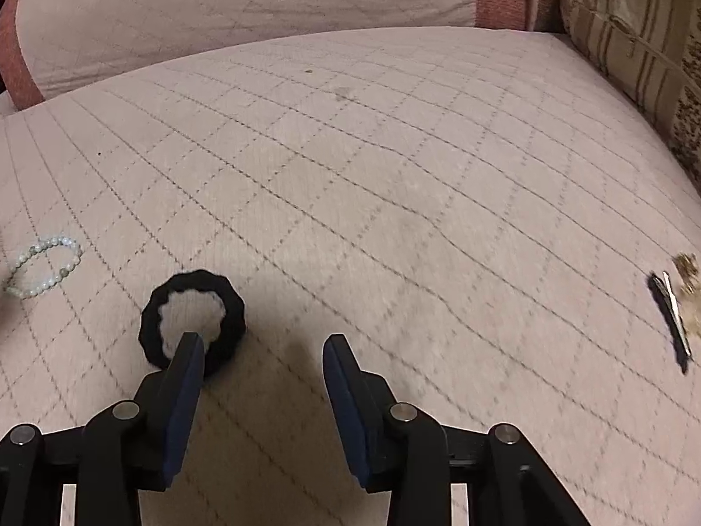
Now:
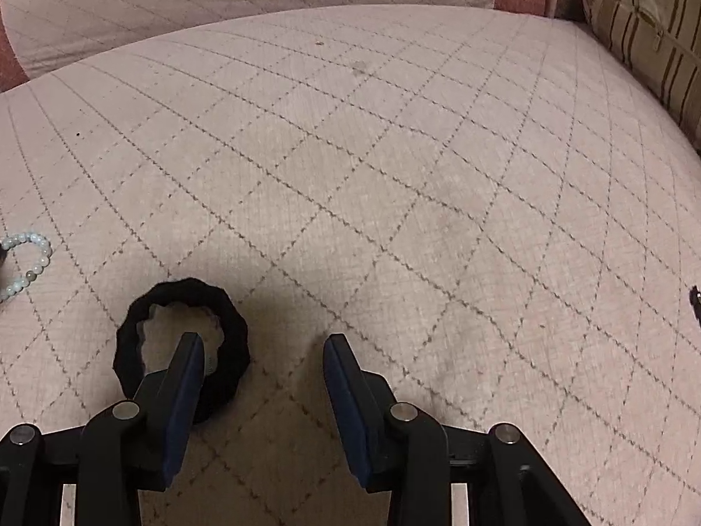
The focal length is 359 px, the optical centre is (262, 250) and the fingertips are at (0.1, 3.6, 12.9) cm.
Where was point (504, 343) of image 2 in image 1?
[453, 316]
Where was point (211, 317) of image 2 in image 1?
[217, 300]
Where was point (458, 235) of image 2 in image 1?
[414, 231]
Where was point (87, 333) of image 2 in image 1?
[114, 316]
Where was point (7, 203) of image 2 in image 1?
[36, 213]
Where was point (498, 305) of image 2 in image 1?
[447, 286]
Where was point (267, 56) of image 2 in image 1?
[263, 84]
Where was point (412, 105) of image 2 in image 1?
[385, 125]
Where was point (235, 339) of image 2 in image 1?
[234, 316]
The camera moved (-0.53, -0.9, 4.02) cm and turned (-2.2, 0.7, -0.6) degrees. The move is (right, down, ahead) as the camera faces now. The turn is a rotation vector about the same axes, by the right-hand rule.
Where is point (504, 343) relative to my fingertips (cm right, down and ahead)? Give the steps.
Match in image 1: (453, 316)
Lens distortion: too large to triangulate
Depth ≈ 11.1 cm
Right of the camera ≈ 9.2 cm
Down from the camera ≈ 3.5 cm
Offset = (right, down, depth) - fingertips = (9.2, 3.5, 11.1) - (0.1, 3.6, 12.9) = (9.1, -0.1, -1.8) cm
Between the fingers? no
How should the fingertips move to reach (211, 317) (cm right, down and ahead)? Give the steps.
Match in image 1: (217, 300)
Lens distortion: small
With the camera's turn undone = (217, 300) rotated by (2.2, -0.7, 0.6) degrees = (212, 286)
Disparity in y = 286 - 317 = -31 px
Pixels from centre = 286 - 250 = 36 px
Depth = (focal length · move down - pixels from centre · move ahead) / disparity = (359 · (-0.9) - 36 · 4.02) / (-31) = (-323.1 - 144.72) / (-31) = -467.82 / (-31) = 15.1 cm
Right of the camera = (x - centre x) · depth / focal length = (211 - 262) · 15.1 / 359 = -2.1 cm
Down from the camera = (y - centre y) · depth / focal length = (317 - 250) · 15.1 / 359 = 2.8 cm
Offset = (right, down, depth) - fingertips = (-2.1, 2.8, 15.1) - (0.1, 3.6, 12.9) = (-2.2, -0.8, 2.2) cm
Between the fingers? no
